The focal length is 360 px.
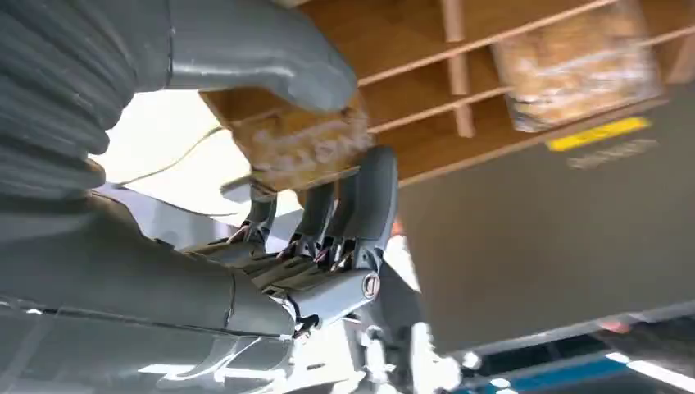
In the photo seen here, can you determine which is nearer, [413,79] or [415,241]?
[413,79]

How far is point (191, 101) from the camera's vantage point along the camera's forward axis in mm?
292

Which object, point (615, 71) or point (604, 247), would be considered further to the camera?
point (604, 247)

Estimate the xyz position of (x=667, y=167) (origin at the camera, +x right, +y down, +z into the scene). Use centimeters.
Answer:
(23.9, -2.4, 26.3)

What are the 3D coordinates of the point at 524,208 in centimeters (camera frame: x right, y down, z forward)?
(14.1, 0.7, 28.1)

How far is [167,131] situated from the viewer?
0.33 meters

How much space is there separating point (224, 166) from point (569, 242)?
0.36 metres

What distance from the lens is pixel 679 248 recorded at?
234 mm

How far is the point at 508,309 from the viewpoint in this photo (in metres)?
0.24

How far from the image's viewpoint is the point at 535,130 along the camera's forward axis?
15.2cm

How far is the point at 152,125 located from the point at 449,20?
0.909 feet

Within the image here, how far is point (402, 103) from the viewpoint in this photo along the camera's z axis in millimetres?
149

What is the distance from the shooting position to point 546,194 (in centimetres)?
28.2

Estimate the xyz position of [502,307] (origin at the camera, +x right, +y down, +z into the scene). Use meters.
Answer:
(0.108, 0.075, 0.247)

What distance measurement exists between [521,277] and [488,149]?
0.447 feet

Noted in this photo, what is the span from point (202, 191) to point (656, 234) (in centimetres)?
47.0

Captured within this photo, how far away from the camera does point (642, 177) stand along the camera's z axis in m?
0.27

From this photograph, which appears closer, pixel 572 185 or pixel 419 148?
pixel 419 148

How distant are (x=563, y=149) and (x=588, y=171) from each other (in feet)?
0.09

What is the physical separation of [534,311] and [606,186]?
0.381ft

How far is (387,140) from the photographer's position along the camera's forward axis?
17.1 centimetres
